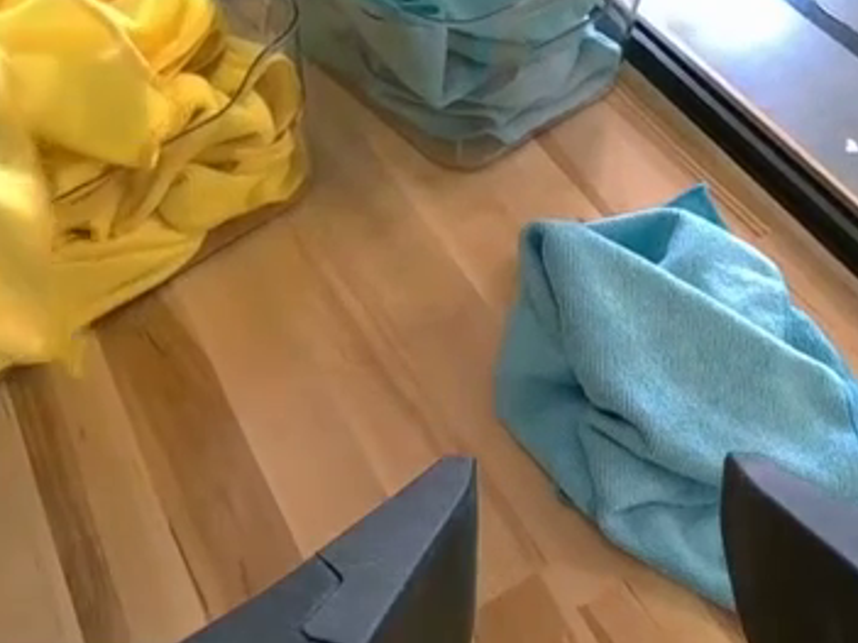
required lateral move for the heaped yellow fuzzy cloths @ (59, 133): Left
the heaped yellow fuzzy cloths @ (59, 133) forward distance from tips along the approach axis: 24.4 centimetres
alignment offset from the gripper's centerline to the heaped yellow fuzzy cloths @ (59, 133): Left 21.1 centimetres; up 2.5 centimetres
